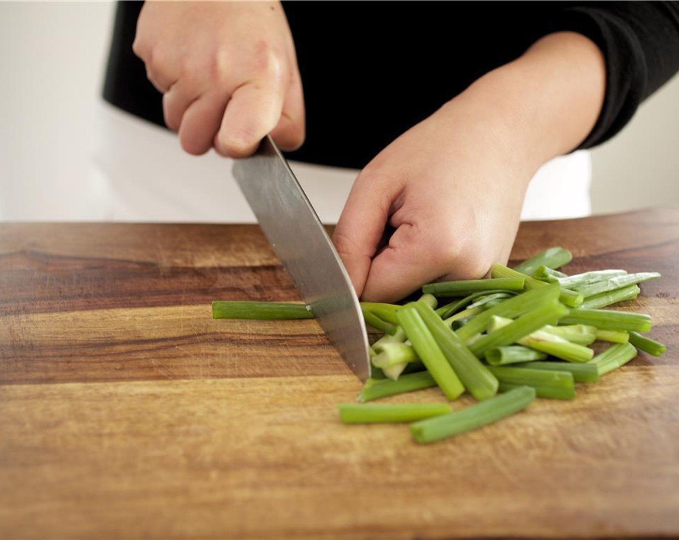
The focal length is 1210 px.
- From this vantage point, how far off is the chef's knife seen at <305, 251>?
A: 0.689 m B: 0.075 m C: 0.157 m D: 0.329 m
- A
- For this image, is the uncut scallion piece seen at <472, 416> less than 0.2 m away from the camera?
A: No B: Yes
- A
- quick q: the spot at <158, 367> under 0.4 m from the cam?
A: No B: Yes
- A
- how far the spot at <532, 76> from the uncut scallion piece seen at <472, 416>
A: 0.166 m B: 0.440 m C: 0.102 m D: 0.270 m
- D
